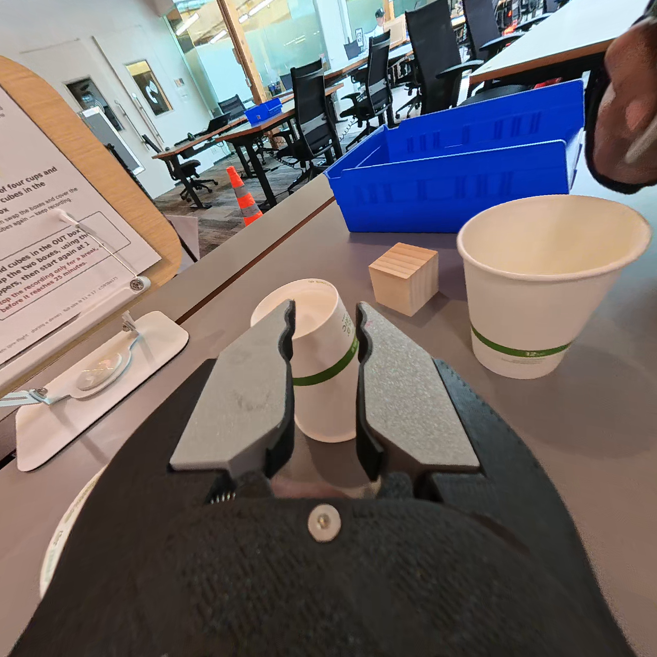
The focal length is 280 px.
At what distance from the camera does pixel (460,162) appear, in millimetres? Roughly 310 millimeters.
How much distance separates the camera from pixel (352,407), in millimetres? 210 millimeters from the camera.
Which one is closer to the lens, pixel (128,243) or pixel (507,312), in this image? I'd say pixel (507,312).
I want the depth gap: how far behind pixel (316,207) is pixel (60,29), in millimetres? 3761 millimeters farther.
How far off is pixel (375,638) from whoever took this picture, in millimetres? 38 millimeters, roughly.
